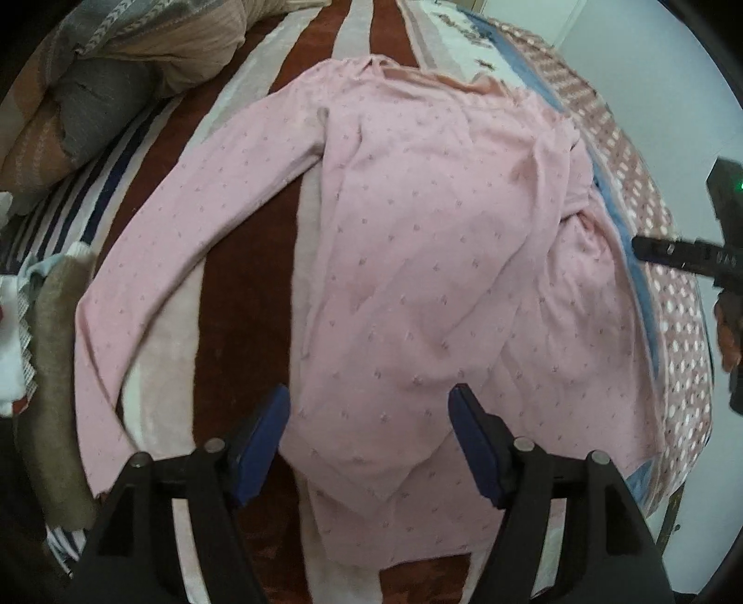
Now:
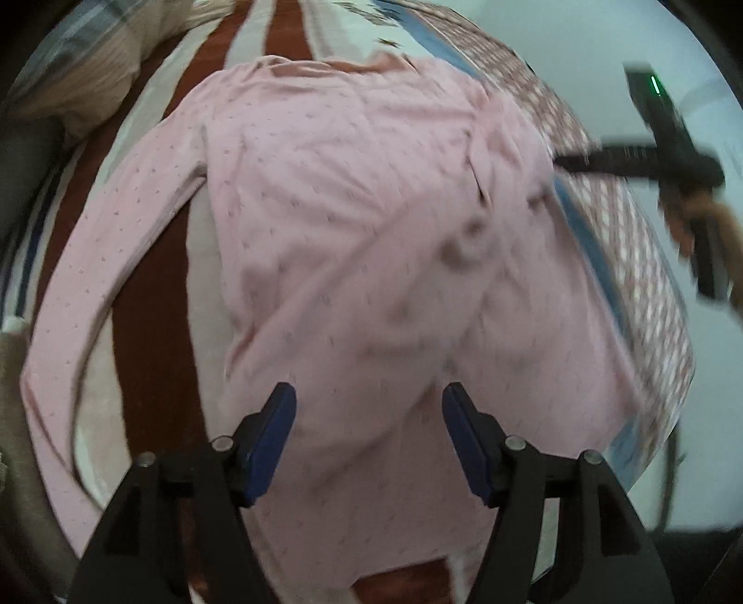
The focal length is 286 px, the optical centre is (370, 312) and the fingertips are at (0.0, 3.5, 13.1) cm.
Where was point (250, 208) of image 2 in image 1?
[351, 196]
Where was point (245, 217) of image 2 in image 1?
[345, 204]
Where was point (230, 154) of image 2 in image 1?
[348, 141]
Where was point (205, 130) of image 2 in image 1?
[327, 113]
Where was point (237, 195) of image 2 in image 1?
[344, 181]
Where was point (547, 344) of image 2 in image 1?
[594, 372]
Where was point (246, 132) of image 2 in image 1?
[362, 124]
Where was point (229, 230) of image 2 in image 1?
[332, 211]
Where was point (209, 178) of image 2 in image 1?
[325, 158]
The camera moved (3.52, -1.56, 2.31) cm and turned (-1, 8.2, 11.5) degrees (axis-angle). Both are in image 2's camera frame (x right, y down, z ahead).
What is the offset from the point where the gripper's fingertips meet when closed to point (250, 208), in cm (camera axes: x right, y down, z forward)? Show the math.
Match in image 1: (351, 196)
Lens distortion: too large to triangulate
Estimated depth ≈ 18.2 cm
Right of the camera ≈ -8.6 cm
Down from the camera ≈ -7.5 cm
Offset = (right, down, depth) − fingertips = (-8.6, -7.5, 18.2) − (0.0, 3.5, 13.1) = (-8.6, -11.0, 5.1) cm
Between the fingers? no
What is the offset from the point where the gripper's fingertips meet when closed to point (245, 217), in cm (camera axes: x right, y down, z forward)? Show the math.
Match in image 1: (345, 204)
Lens distortion: too large to triangulate
Estimated depth ≈ 17.9 cm
Right of the camera ≈ -8.7 cm
Down from the camera ≈ -6.7 cm
Offset = (right, down, depth) − fingertips = (-8.7, -6.7, 17.9) − (0.0, 3.5, 13.1) = (-8.7, -10.2, 4.8) cm
Between the fingers? no
